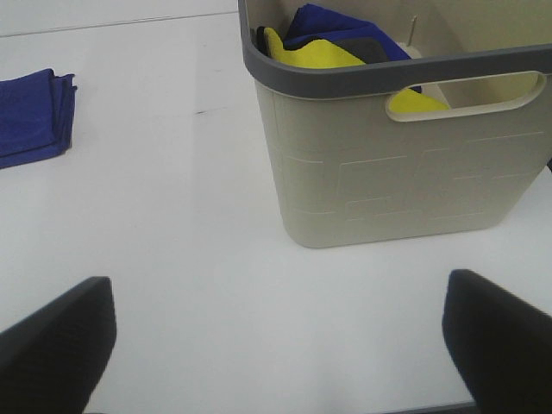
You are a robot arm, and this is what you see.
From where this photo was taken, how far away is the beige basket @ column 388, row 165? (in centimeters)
31.2 cm
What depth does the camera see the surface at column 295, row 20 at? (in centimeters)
57.6 cm
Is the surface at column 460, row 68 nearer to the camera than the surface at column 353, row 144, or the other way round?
The surface at column 460, row 68
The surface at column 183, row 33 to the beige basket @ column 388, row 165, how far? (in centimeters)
48.8 cm
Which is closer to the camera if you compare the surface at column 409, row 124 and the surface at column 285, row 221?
The surface at column 409, row 124
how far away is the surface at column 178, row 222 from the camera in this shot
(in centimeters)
44.5 cm
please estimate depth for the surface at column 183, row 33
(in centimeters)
67.9 cm
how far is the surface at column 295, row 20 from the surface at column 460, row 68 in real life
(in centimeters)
37.6 cm
